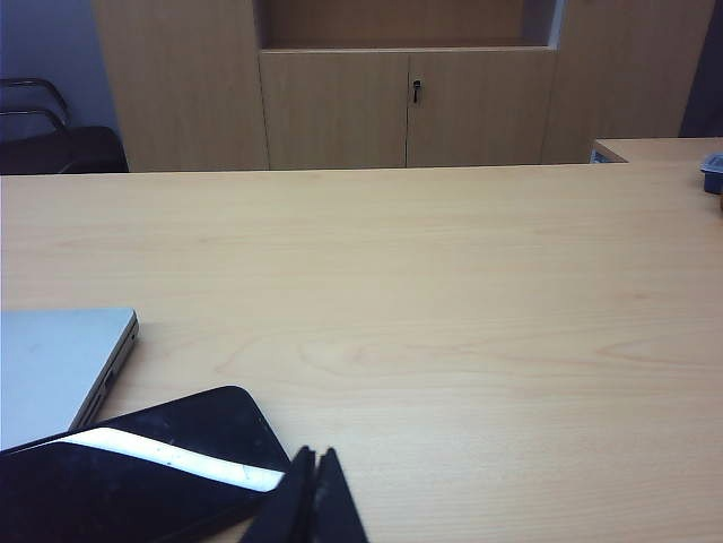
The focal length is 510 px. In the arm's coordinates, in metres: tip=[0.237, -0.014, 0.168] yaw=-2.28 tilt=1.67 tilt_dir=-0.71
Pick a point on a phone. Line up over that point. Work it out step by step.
Phone: pixel (134, 471)
Where the gripper would land: below the image
Gap right in the image ≈ -0.106 m
Gap up in the image ≈ 0.109 m
Image right, in the arm's axes = (cos(yaw), sin(yaw)) = (cos(-2.28), sin(-2.28)) = (-0.651, -0.759)
Image up, in the arm's axes = (-sin(yaw), cos(yaw)) = (0.759, -0.651)
Move = gap right · image right + gap up · image up = -0.106 · (-0.651, -0.759) + 0.109 · (0.759, -0.651) = (0.152, 0.009) m
New position = tip + move = (0.237, -0.014) + (0.152, 0.009) = (0.389, -0.005) m
Distance to move = √(0.152² + 0.009²) = 0.152 m
Lined up to begin with (within 0.02 m)? 0.152 ≥ 0.02, so no
